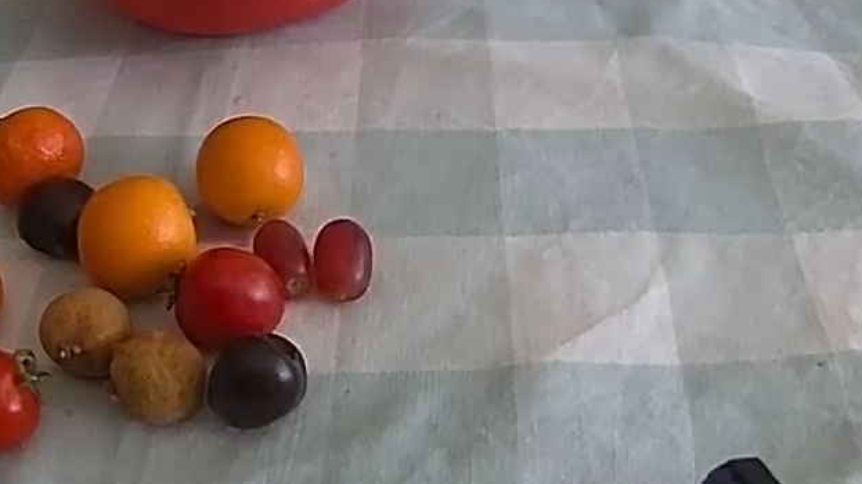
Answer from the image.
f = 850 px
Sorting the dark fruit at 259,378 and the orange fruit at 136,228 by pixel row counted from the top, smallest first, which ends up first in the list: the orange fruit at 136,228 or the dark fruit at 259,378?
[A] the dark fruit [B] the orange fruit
[B]
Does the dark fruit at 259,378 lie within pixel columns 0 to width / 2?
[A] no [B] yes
[B]
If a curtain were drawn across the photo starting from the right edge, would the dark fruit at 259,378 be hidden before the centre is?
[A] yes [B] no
[B]
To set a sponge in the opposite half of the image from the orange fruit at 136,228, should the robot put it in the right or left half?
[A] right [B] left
[A]
